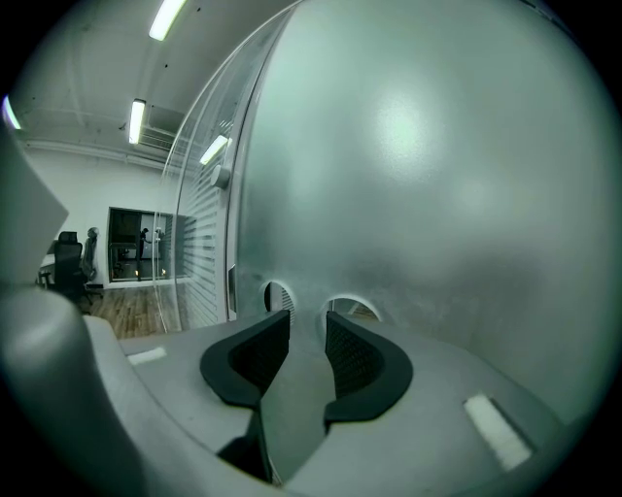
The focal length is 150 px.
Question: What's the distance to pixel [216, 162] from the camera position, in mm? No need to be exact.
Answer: 215 millimeters.

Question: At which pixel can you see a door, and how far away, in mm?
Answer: [409, 146], 66 millimeters

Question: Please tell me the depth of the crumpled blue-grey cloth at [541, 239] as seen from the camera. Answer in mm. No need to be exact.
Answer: This photo doesn't show any crumpled blue-grey cloth.

